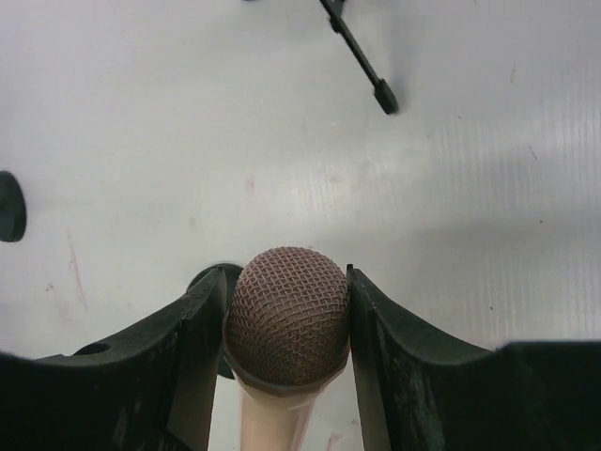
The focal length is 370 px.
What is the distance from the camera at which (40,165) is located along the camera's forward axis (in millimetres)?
504

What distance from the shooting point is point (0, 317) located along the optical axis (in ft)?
2.113

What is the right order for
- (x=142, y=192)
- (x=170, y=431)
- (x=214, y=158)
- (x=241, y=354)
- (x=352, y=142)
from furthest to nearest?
(x=142, y=192), (x=214, y=158), (x=352, y=142), (x=241, y=354), (x=170, y=431)

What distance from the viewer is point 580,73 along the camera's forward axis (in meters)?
0.197

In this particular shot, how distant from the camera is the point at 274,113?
29.9 centimetres

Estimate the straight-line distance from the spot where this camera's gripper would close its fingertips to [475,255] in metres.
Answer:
0.146

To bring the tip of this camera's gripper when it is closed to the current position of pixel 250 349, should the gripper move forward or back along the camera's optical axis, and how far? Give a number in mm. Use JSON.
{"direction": "back", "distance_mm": 31}

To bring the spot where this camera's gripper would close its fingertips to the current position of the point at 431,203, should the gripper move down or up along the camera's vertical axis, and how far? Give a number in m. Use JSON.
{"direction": "up", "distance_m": 0.036}

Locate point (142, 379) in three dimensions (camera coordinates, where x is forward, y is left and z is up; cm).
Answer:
(6.4, 2.8, -2.7)

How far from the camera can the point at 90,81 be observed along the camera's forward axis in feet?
1.382

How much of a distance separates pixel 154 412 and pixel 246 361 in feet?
0.168

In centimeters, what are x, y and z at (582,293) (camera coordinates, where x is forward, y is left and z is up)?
(20.9, -16.1, -3.8)

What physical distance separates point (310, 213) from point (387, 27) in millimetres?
142

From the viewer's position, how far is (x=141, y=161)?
0.393 meters

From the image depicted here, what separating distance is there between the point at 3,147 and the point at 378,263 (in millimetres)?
605

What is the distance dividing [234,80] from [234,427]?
0.336 metres

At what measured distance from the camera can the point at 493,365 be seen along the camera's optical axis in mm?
38

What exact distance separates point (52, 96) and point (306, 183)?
15.45 inches

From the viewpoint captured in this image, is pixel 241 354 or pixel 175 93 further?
pixel 175 93

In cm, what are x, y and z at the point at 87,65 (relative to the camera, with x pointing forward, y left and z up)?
(42.1, 24.9, 18.7)

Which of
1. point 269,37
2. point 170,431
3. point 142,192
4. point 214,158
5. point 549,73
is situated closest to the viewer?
point 170,431

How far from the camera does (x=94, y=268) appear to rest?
18.45 inches

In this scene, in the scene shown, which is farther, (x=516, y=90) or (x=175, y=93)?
(x=175, y=93)

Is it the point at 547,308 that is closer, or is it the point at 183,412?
the point at 183,412

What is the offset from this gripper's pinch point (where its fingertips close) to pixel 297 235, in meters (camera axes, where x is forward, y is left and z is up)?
(0.155, -0.001, 0.013)

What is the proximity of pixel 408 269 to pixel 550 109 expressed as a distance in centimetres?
12.8

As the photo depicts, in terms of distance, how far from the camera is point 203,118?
34.0cm
